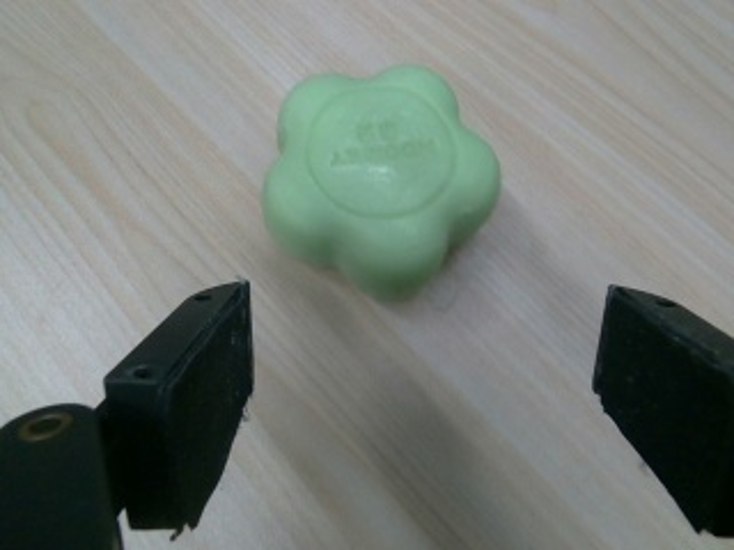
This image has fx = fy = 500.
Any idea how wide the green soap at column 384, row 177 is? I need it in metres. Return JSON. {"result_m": 0.062}
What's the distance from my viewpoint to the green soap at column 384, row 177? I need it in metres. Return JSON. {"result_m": 0.128}
